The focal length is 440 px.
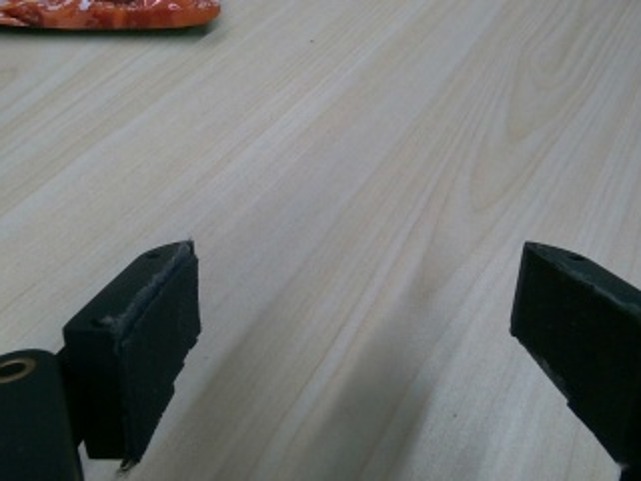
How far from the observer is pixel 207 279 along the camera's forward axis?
0.431ft

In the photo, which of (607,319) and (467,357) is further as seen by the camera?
(467,357)

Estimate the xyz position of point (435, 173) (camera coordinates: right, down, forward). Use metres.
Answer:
(0.043, -0.025, 0.163)

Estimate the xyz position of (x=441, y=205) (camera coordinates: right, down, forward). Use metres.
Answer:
(0.044, -0.013, 0.157)

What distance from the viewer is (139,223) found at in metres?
0.14

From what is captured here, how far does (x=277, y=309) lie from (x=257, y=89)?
0.299 feet

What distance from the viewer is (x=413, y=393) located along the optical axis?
124 mm

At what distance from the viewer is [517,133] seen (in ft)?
0.59

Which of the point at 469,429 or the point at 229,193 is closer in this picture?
the point at 469,429

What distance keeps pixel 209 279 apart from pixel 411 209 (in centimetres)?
7.3

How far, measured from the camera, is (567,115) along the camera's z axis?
0.19 meters

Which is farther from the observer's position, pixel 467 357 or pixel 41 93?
pixel 41 93

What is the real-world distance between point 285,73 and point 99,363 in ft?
0.48

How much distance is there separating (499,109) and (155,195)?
0.471ft

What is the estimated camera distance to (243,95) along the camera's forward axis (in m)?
0.17

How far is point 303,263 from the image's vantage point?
0.454ft

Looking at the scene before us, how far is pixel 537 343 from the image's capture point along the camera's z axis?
0.09 metres

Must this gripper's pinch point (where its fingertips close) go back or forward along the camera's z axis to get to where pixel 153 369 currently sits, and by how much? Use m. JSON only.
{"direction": "back", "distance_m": 0.041}

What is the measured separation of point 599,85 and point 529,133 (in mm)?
56

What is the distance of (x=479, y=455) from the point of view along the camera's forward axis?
4.65 inches

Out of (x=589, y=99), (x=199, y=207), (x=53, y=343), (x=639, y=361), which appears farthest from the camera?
(x=589, y=99)

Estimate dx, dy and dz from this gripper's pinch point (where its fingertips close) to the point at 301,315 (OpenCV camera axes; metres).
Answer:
(-0.015, 0.015, 0.017)

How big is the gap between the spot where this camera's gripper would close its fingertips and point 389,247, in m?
0.04

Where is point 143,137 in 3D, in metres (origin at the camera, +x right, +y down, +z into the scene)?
(-0.063, -0.037, 0.153)

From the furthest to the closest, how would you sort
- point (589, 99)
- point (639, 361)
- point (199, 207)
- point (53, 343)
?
point (589, 99) → point (199, 207) → point (53, 343) → point (639, 361)

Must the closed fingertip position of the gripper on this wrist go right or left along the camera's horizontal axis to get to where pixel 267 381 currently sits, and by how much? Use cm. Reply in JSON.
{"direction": "left", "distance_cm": 2.4}
